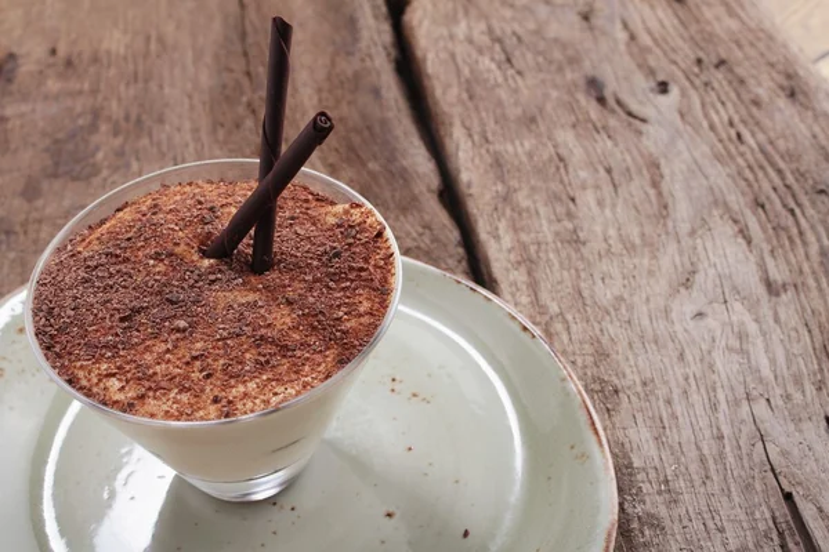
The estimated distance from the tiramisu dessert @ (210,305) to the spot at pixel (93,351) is 3.3 cm.
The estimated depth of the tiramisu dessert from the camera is 35.4 cm.
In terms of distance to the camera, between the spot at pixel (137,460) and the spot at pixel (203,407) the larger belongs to the spot at pixel (137,460).
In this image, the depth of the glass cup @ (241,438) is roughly 34.4 cm.
